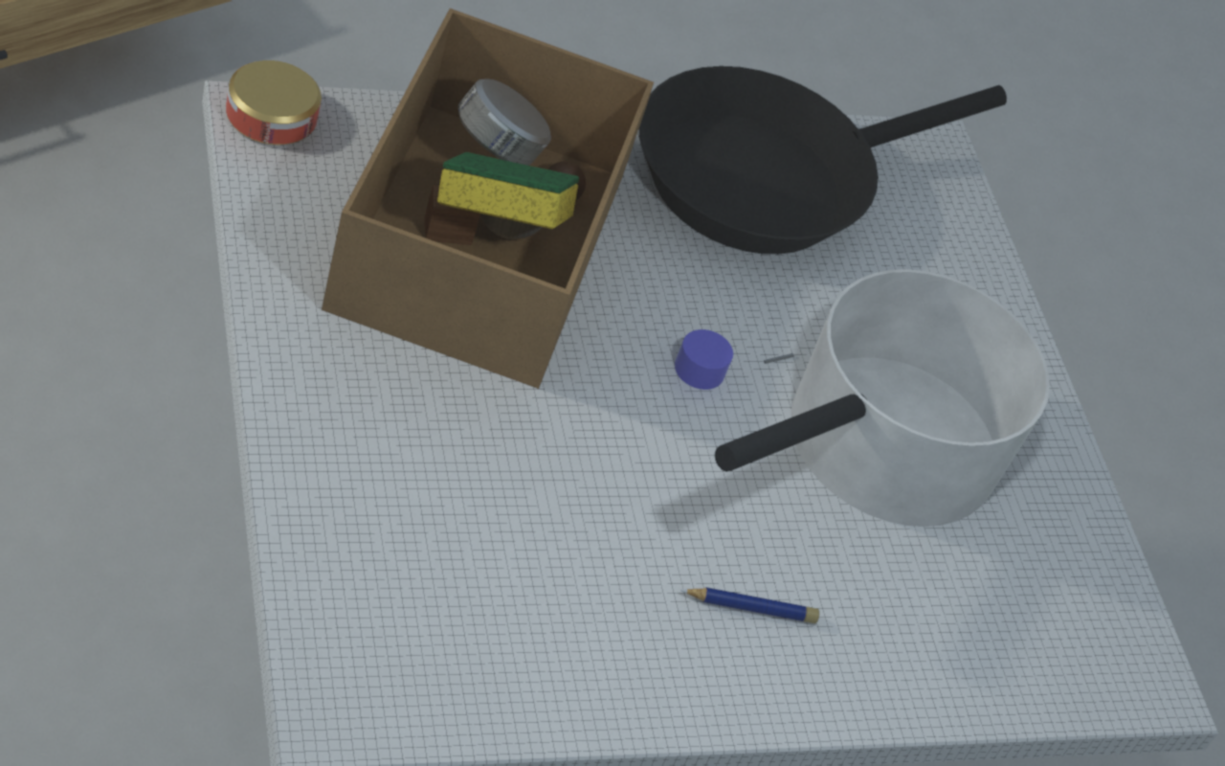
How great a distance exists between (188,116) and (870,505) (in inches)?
55.67

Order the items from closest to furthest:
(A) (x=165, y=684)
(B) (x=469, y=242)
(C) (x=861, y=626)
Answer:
(C) (x=861, y=626) < (B) (x=469, y=242) < (A) (x=165, y=684)

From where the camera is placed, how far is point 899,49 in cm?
343.0

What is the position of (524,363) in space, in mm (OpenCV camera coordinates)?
(-75, -17, 1871)

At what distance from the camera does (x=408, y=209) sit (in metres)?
1.992

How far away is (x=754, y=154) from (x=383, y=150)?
43.7cm

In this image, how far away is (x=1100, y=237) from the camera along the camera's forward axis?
3.242m

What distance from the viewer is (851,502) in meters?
1.883

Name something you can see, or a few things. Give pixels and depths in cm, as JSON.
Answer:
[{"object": "can", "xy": [273, 102], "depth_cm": 199.4}, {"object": "sponge", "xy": [507, 190], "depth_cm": 187.5}]

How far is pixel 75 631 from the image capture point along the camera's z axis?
237.9cm

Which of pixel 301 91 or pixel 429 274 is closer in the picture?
pixel 429 274

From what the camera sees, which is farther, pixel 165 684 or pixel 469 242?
pixel 165 684

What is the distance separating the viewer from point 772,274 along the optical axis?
205.5 centimetres

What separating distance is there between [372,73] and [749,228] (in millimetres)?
1154

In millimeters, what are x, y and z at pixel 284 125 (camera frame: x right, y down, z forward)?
(-298, -234, 1989)

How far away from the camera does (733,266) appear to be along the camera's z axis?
2049 mm

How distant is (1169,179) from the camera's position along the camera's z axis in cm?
337.6

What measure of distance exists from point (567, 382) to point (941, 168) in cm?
53.5
